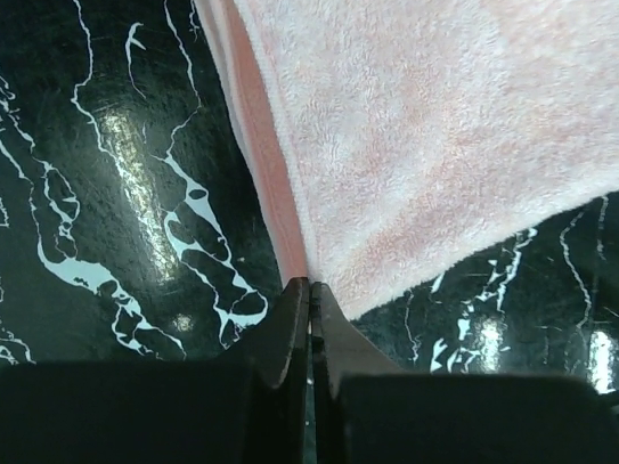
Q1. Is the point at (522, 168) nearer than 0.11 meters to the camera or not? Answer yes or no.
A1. no

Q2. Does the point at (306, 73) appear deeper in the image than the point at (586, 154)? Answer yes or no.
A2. no

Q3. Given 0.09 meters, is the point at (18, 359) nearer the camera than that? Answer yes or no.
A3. no

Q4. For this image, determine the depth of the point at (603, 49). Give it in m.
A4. 0.197 meters

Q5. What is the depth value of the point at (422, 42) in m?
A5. 0.185 meters

